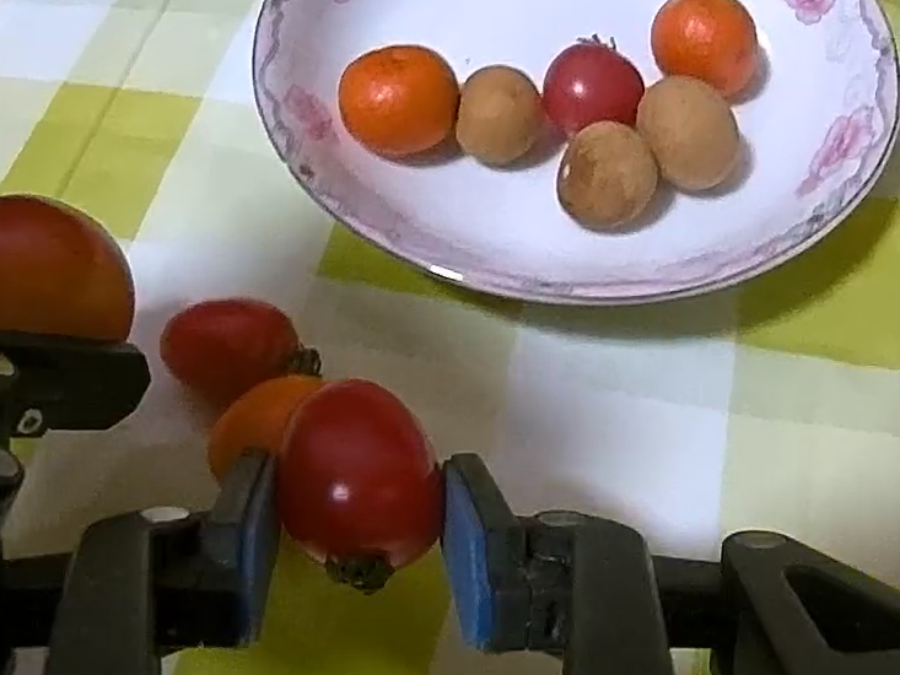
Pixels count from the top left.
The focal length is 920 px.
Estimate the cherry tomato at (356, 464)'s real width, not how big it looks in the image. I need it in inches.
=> About 1.2 in
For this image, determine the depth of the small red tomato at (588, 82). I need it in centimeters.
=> About 23.5 cm
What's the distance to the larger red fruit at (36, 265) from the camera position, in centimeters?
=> About 16.6 cm
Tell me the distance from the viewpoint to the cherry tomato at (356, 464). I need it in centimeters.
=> About 13.3 cm
